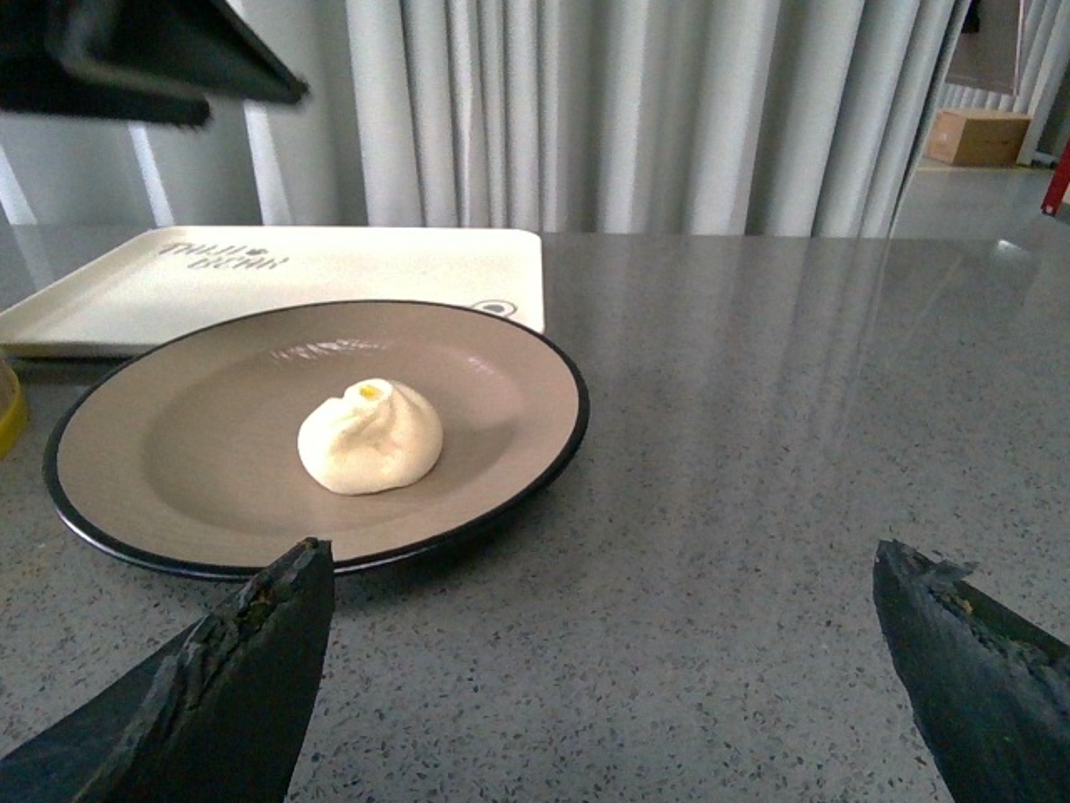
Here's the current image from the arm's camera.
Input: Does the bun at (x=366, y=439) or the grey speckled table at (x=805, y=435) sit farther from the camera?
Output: The grey speckled table sits farther back.
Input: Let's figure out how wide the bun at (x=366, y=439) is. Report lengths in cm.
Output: It measures about 6.0 cm.
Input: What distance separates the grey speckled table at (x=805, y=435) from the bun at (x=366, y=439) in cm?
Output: It comes to 23.9 cm.
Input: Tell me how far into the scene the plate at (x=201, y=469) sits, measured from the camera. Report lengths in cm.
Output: Approximately 29.3 cm.
